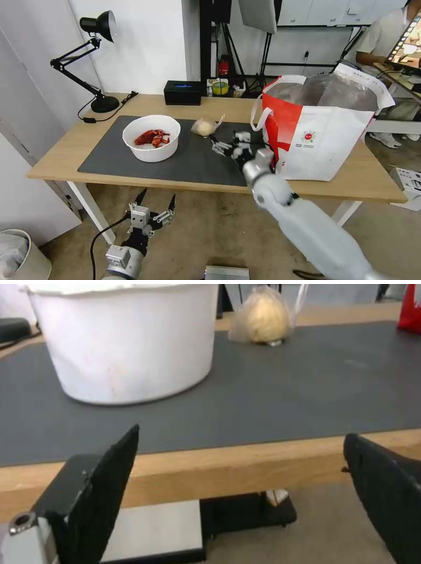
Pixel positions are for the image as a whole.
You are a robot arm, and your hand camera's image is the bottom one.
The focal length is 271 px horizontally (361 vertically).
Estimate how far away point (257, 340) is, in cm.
46.3
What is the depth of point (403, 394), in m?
0.291
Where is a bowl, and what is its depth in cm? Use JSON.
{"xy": [126, 336], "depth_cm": 25.2}
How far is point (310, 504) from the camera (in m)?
1.381
